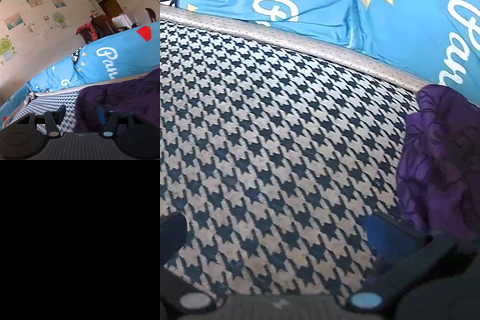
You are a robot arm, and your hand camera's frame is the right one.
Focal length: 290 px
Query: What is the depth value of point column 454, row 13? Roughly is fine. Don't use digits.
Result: thirteen inches
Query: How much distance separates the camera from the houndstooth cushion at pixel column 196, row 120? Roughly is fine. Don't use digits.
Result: eleven inches
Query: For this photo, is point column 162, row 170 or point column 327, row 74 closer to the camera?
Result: point column 162, row 170
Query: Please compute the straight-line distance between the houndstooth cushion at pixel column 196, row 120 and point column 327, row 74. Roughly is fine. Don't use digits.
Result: seven inches
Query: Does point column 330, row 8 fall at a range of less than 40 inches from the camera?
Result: yes
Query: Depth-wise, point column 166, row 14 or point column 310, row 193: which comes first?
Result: point column 310, row 193
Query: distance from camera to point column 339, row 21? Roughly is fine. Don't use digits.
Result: fifteen inches
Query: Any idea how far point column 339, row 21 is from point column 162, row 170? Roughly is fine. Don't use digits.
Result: twelve inches
